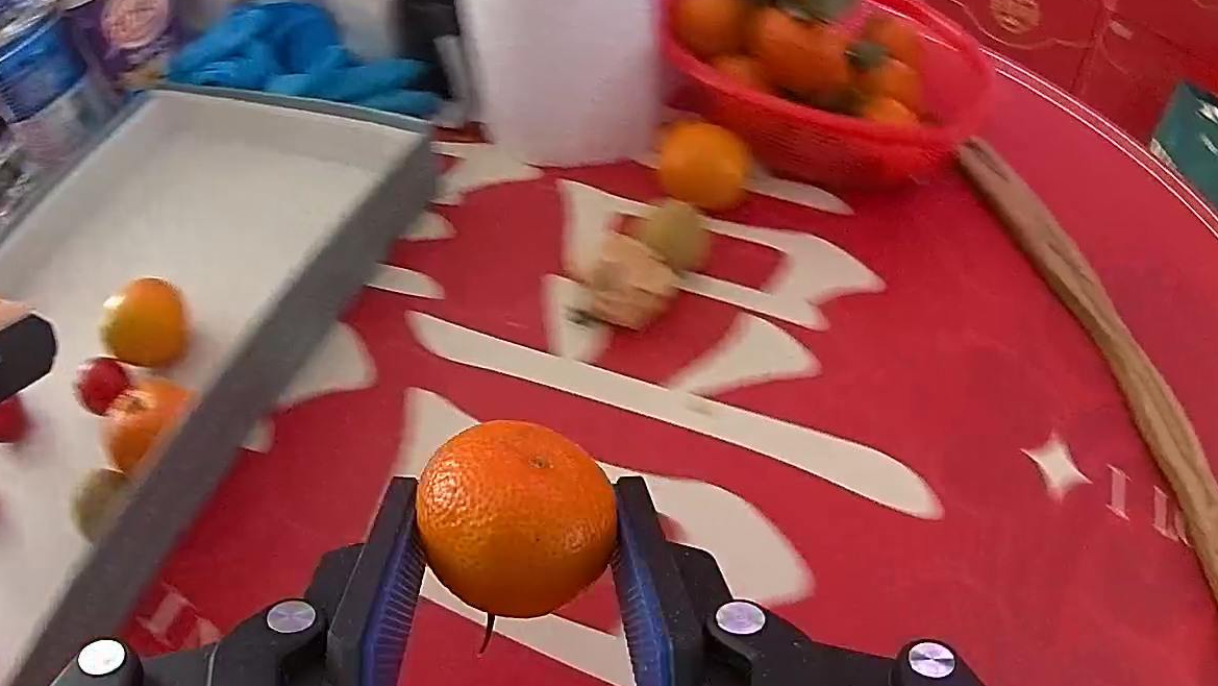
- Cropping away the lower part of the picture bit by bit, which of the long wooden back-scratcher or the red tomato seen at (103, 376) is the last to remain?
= the long wooden back-scratcher
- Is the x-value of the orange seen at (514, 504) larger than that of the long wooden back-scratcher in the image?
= no
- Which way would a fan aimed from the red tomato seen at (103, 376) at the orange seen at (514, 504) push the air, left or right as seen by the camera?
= right
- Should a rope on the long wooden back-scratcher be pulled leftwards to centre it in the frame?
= yes
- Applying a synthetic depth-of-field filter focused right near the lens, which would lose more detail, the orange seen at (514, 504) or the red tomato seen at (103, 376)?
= the red tomato
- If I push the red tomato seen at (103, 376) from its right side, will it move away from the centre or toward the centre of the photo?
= away from the centre
